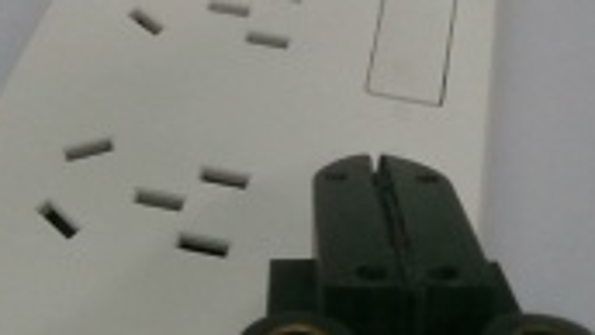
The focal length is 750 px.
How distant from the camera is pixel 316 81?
0.135m

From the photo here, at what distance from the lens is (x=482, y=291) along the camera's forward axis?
0.078 metres

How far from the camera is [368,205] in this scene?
0.092 m

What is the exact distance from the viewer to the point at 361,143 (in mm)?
128

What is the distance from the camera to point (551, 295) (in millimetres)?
140

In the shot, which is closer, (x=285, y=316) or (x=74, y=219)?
(x=285, y=316)

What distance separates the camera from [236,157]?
0.125m

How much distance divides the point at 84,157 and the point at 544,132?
0.096m

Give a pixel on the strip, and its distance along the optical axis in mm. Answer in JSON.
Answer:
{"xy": [257, 60], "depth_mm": 138}

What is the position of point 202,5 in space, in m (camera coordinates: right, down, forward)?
(-0.018, -0.031, 0.145)

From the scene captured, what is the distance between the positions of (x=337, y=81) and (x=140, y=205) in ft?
0.138

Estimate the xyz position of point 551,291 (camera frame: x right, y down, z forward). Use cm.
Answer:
(4.8, 2.3, 14.1)

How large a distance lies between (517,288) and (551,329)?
7.0 centimetres

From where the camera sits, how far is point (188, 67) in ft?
0.446

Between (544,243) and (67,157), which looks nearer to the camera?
(67,157)

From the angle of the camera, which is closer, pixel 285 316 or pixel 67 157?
pixel 285 316

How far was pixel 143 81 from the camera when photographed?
134 mm

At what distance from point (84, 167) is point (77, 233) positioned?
12mm
